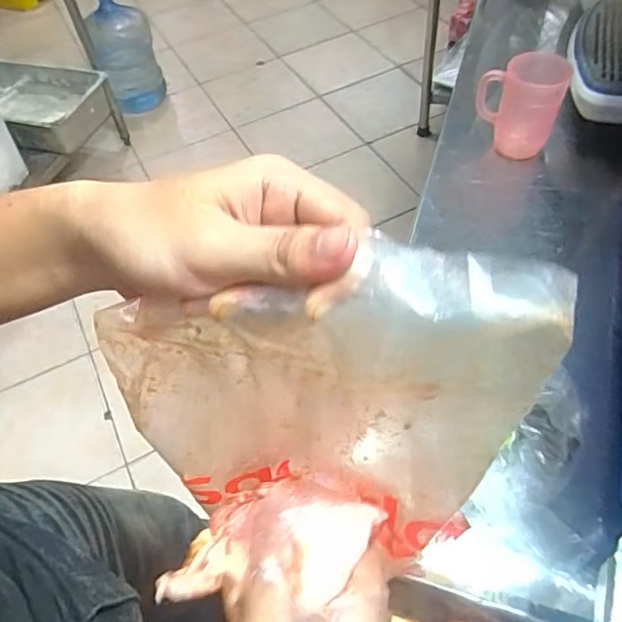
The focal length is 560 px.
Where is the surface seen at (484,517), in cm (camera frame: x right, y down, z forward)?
(14.2, 16.9, 45.3)

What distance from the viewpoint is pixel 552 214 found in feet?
2.351

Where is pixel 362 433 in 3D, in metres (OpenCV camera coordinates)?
(0.023, 0.054, 0.248)

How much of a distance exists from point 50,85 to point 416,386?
7.800 feet

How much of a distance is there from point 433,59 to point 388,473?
7.018 ft

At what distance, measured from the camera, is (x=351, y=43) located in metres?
2.559

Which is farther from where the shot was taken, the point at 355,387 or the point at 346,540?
the point at 346,540

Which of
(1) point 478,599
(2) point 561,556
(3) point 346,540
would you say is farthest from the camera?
(2) point 561,556

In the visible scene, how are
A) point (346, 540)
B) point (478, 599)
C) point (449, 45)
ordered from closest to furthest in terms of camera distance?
point (346, 540)
point (478, 599)
point (449, 45)

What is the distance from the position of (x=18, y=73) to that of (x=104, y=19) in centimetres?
38.6

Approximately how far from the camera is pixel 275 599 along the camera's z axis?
25.2 centimetres

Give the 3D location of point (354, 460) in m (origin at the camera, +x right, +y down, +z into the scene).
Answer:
(0.021, 0.073, 0.270)

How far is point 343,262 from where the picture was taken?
0.609 ft

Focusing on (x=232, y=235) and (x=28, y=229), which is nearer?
(x=232, y=235)

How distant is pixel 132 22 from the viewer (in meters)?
2.169

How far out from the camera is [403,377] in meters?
0.210

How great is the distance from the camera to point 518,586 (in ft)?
1.388

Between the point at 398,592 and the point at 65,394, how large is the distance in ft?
4.420

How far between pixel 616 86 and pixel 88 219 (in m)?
0.697

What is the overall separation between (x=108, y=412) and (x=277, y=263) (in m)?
1.449

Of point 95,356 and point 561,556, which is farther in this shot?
point 95,356

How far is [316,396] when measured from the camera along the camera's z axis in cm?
24.4

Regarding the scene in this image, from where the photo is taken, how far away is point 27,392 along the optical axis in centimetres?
156.8
